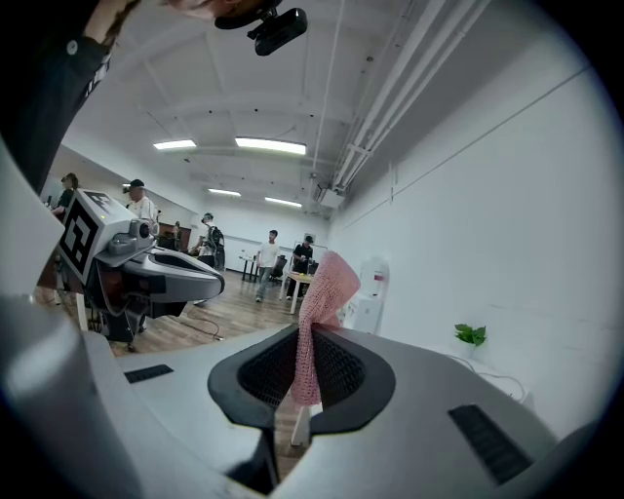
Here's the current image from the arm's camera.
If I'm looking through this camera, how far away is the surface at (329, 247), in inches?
From where the picture was taken, the surface at (329, 247) is about 198.1 in away.
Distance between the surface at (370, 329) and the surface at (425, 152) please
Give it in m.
The straight-line distance between the surface at (370, 329) and the surface at (425, 152) is 2.006 m.
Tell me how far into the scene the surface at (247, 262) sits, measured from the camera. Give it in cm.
The surface at (247, 262) lies at roughly 481.5 cm from the camera.
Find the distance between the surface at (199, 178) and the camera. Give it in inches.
In this image, the depth of the surface at (199, 178) is roughly 169.9 in.
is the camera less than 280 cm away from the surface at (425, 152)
yep
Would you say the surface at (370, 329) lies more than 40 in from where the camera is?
yep
